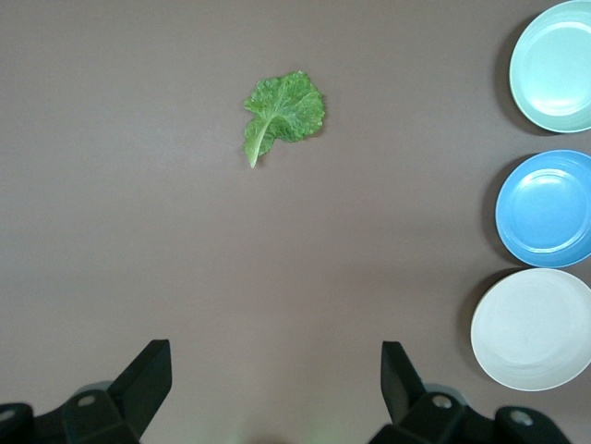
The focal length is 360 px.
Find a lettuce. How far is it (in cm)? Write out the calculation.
Location: (284, 112)
Edges: (244, 131), (318, 90)
Apparent span = sqrt((318 - 244)**2 + (131 - 90)**2) = 85 px
True span ~ 14.2 cm
Distance from the camera = focal length * true span / apparent span = 360 * 14.2 / 85 = 60.1 cm
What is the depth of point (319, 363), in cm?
67.1
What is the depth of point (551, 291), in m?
0.633
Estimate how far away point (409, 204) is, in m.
0.624
